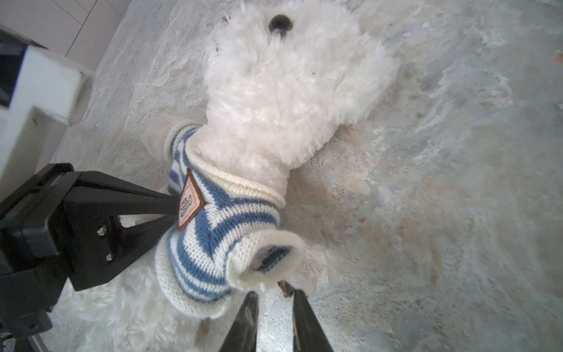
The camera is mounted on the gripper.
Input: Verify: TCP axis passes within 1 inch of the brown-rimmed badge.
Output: No.
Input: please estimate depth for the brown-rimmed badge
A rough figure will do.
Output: From the lens, the brown-rimmed badge is about 5 inches away.
